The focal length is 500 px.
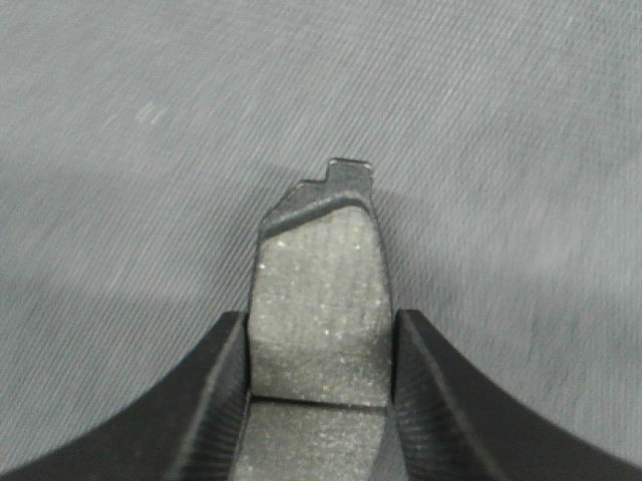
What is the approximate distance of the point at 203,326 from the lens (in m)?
0.149

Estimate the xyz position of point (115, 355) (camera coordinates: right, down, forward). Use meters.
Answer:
(-0.062, 0.039, 0.150)

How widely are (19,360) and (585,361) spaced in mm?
168

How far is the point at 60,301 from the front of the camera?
0.152m

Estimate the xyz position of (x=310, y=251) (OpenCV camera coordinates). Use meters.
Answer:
(-0.002, 0.006, 0.113)

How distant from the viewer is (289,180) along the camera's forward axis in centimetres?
14.4

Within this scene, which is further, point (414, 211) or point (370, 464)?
point (414, 211)

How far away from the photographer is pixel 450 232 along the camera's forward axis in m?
0.142

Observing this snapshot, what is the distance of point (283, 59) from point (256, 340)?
0.259ft

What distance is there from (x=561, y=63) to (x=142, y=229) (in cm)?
12.8

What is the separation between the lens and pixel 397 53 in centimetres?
14.0

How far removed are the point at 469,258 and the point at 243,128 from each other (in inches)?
2.97

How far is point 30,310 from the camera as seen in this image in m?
0.153

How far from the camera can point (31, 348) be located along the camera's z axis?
0.153 meters

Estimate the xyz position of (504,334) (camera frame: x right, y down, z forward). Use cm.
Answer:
(5.3, 3.2, 14.4)

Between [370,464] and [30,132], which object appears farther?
[30,132]

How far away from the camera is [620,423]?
0.146 m

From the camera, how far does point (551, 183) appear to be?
0.461 feet

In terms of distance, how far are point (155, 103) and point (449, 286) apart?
0.329ft

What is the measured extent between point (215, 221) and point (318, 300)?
0.163 feet
